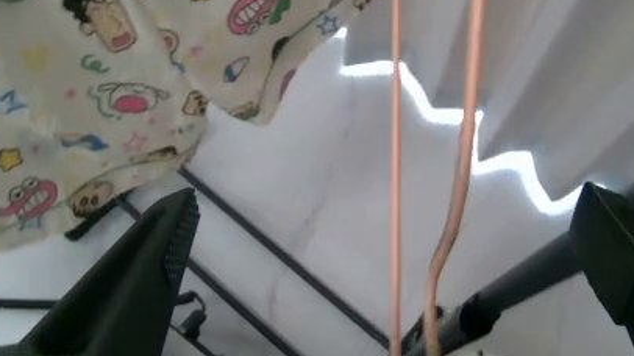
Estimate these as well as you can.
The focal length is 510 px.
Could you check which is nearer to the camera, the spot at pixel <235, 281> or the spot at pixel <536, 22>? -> That's the spot at pixel <536, 22>.
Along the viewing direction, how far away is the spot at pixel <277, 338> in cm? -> Around 109.2 cm.
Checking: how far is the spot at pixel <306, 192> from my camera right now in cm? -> Around 121.2 cm.
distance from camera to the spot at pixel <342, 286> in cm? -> I'd say 112.8 cm.
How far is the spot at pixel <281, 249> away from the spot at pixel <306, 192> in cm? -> I'd say 14.8 cm.
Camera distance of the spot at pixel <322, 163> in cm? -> The spot at pixel <322, 163> sits about 123.5 cm away.
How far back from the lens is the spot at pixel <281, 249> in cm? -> Around 116.6 cm.
